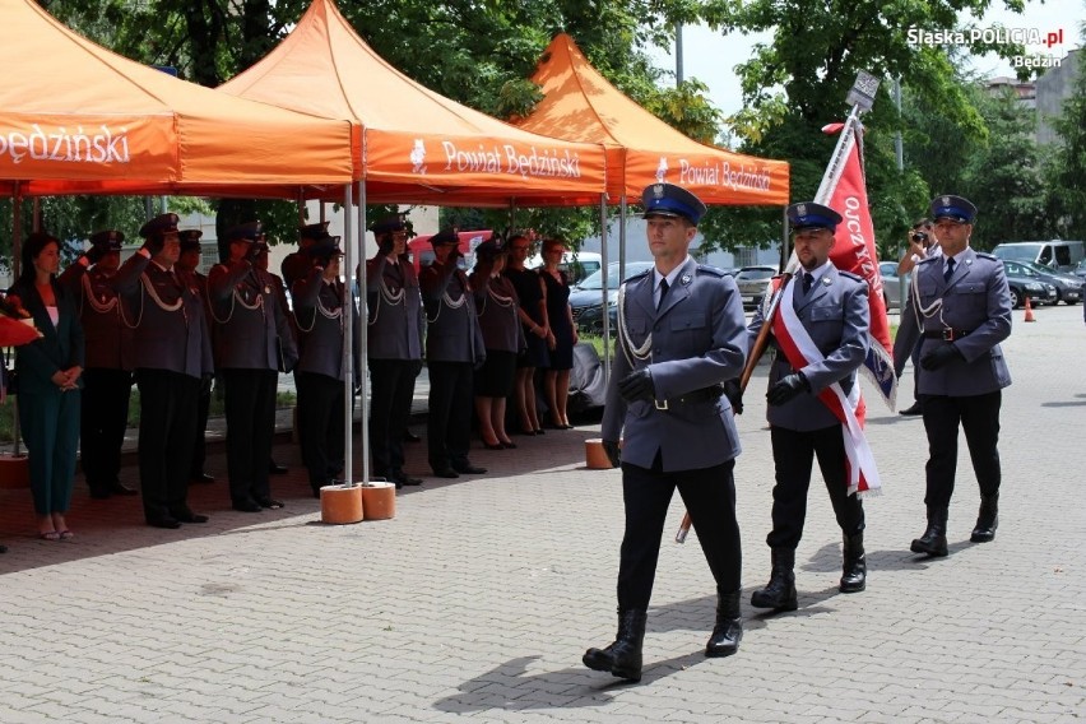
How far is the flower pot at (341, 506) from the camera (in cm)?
1018.8
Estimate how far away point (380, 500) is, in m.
10.352
